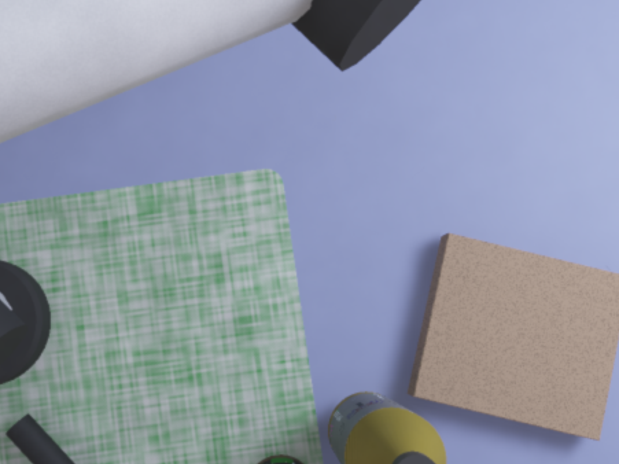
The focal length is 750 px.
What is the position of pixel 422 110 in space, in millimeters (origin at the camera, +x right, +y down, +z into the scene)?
(103, -111, 695)

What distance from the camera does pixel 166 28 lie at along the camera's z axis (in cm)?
24.6

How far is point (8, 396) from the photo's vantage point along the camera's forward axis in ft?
2.090

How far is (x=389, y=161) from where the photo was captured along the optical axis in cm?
68.7

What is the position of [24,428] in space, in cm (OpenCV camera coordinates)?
(-23.8, 16.4, 61.1)

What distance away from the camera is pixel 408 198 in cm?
68.4

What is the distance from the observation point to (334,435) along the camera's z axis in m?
0.602

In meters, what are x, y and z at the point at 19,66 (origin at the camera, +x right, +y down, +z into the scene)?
(-0.085, -0.048, 0.217)

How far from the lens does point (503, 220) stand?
0.688 metres

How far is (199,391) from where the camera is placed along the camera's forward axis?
649mm

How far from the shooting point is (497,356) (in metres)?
0.644

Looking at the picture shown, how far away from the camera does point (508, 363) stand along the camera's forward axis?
2.112ft
